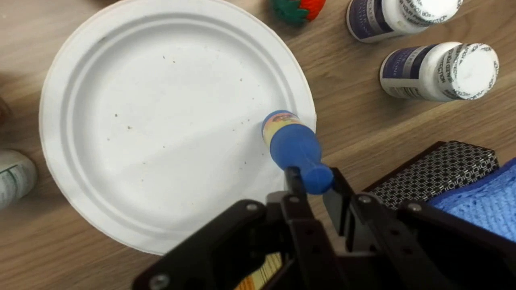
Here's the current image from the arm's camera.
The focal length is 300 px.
Which side of the blue bottle seen at (289, 137) is the white-capped bottle seen at (445, 71) on, left or right?
Answer: Right.
If the robot kept only the right half of the image, would the part of the bare white plate seen at (172, 73) still be visible?
Answer: No.
Suppose the lens faces south horizontally: is the white-capped bottle seen at (445, 71) more to the east or west of the image centre?
Answer: West.
